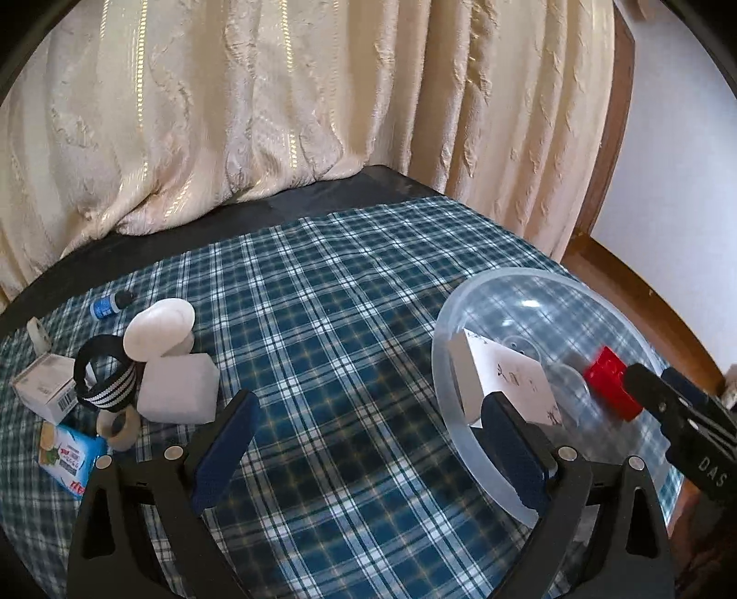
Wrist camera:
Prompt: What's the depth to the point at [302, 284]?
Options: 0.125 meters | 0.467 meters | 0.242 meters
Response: 0.242 meters

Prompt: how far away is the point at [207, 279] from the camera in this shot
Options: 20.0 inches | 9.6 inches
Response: 9.6 inches

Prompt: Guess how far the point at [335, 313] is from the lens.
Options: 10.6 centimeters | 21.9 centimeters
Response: 21.9 centimeters

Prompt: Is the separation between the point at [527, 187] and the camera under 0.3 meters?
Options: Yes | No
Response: No

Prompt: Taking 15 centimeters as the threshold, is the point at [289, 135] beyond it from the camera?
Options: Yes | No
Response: Yes

